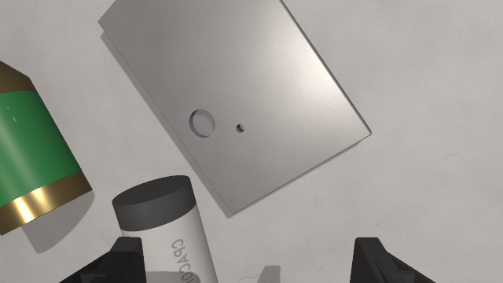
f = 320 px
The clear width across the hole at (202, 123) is 1.7 centimetres.
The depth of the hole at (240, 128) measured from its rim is 0.7 centimetres.
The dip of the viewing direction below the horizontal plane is 66 deg.
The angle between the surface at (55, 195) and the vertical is 21 deg.
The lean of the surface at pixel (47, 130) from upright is 13 deg.
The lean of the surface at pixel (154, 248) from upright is 69 deg.
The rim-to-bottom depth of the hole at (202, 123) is 0.5 centimetres.
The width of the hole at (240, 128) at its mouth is 0.5 centimetres.
